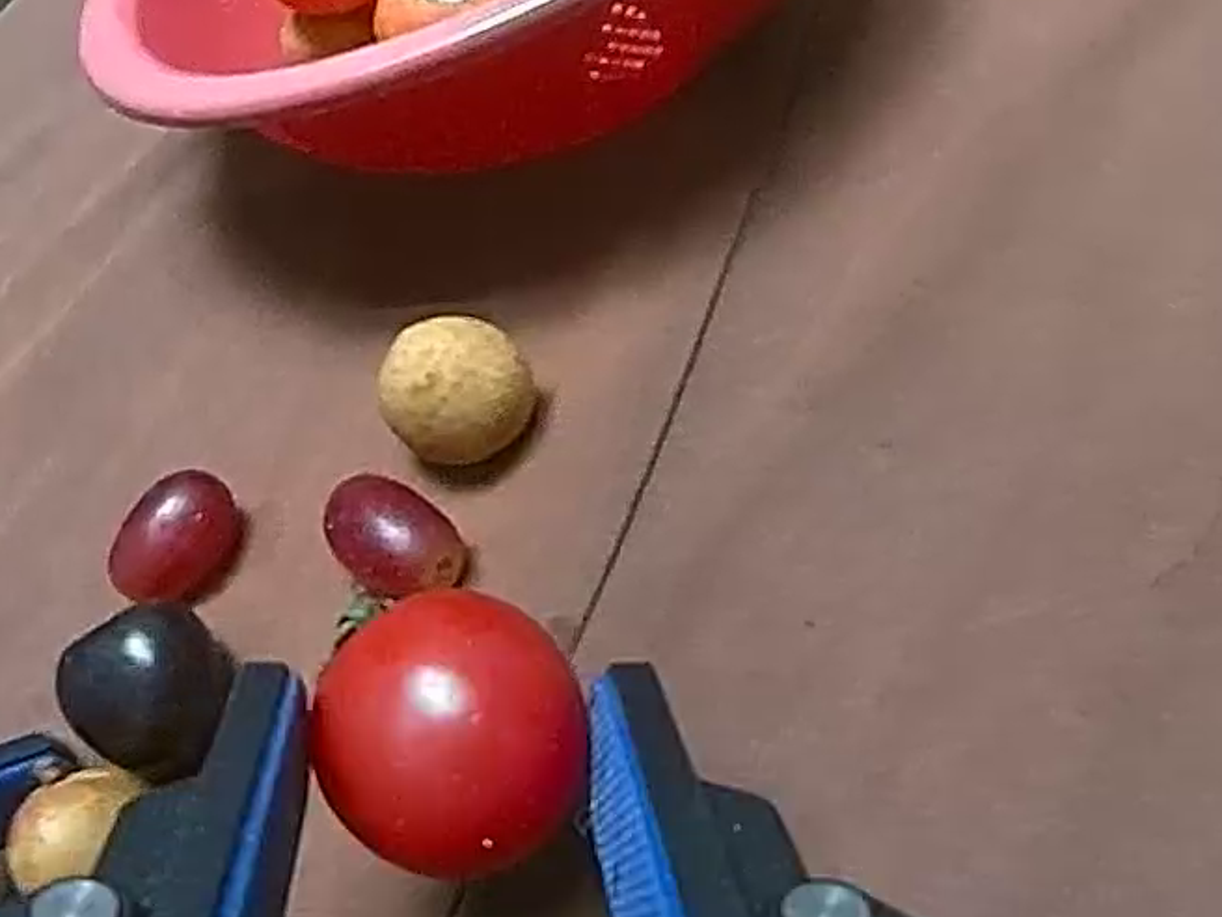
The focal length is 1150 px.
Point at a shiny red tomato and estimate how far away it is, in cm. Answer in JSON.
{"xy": [449, 735], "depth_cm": 11.5}
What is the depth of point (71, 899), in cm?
8.1
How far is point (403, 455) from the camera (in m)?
0.207
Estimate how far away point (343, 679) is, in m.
0.124
